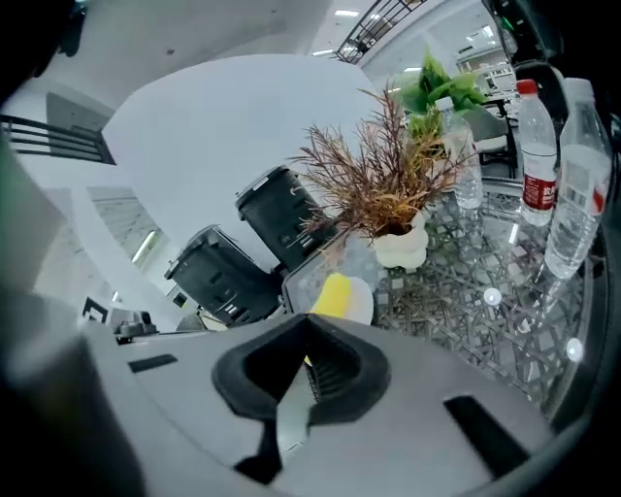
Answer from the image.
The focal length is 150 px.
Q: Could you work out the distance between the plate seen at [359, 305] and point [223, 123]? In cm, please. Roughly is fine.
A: 211 centimeters
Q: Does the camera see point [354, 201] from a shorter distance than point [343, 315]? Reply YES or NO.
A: YES
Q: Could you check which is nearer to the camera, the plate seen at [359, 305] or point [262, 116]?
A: the plate seen at [359, 305]
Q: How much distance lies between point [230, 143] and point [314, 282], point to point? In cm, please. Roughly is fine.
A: 183 centimeters
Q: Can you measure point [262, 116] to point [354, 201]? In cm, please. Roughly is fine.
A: 194 centimeters
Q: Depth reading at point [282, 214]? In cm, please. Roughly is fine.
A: 113 centimeters
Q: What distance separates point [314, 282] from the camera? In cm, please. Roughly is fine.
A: 39 centimeters
